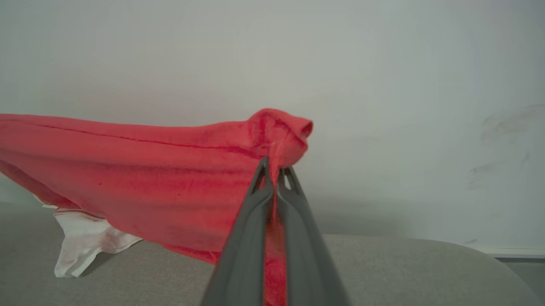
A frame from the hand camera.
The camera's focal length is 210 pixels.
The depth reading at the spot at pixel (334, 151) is 35.9 cm.
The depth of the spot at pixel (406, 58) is 25.4 cm.
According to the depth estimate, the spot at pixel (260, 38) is 24.9 cm from the camera.
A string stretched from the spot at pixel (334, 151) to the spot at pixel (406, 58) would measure 16.9 cm.
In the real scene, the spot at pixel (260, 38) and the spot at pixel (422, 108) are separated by 24.9 cm, point to point.
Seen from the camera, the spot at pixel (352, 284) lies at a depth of 23.0 cm.
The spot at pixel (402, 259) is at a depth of 25.8 cm.
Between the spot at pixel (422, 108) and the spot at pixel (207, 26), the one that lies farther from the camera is the spot at pixel (422, 108).
